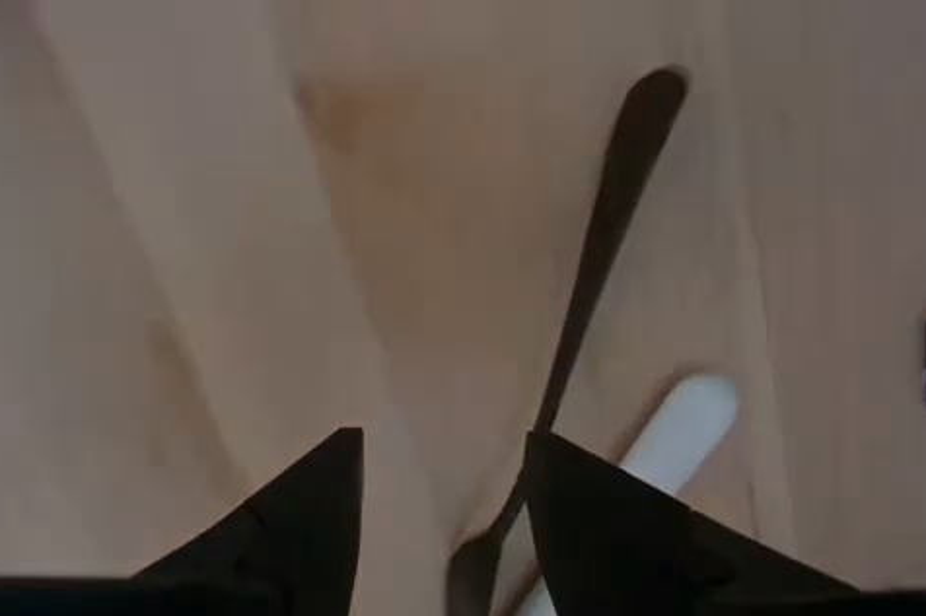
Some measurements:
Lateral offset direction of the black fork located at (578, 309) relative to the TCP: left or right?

Right, I think.

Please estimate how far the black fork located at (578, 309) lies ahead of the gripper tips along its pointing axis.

Around 0.055 m to go.

